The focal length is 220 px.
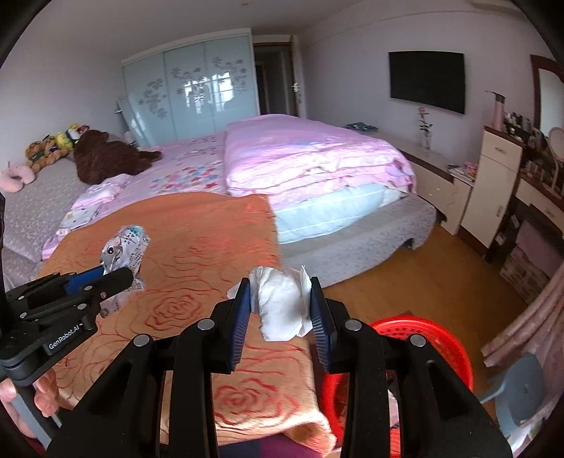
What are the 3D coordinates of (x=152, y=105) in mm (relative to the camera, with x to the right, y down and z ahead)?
(-2118, -2110, 2683)

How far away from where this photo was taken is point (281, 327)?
107 mm

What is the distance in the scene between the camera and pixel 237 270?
297mm

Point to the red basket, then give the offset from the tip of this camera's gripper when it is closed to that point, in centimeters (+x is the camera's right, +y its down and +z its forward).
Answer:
(448, 345), offset (23.6, 12.4, 7.5)

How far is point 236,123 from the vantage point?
1861 millimetres

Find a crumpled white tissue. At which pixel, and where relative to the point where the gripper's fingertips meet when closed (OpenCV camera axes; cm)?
(282,303), offset (0.0, 0.0, -2.3)

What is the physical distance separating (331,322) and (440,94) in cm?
203.7

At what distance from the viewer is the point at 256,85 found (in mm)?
3020

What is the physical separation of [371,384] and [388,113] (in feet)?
8.368

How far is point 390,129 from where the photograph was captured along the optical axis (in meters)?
1.969

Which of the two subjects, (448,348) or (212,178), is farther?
(212,178)

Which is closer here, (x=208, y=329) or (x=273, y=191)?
(x=208, y=329)

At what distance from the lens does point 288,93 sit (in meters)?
3.378

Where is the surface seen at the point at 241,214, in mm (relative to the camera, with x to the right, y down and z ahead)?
(-75, -36, 421)

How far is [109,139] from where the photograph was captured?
47.76 inches

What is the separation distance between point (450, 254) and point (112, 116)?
157.40 inches

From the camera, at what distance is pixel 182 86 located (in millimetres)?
2698

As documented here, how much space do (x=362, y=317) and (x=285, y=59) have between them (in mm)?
4165

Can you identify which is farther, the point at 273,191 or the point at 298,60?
the point at 298,60
